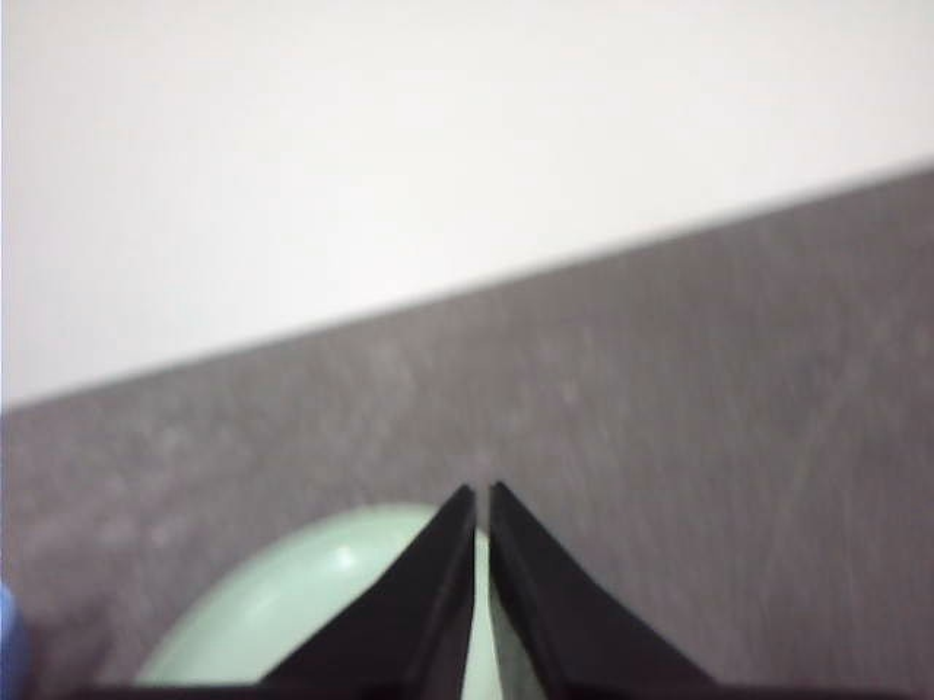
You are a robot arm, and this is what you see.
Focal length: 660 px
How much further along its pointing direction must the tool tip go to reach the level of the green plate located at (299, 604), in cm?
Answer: 19.3 cm.
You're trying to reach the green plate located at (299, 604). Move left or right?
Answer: Left.
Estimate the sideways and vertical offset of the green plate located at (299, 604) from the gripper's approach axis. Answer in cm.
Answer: 10.2 cm to the left and 20.0 cm down.
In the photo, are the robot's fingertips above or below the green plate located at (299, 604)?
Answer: Above.
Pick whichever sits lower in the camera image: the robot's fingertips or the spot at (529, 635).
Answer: The spot at (529, 635).
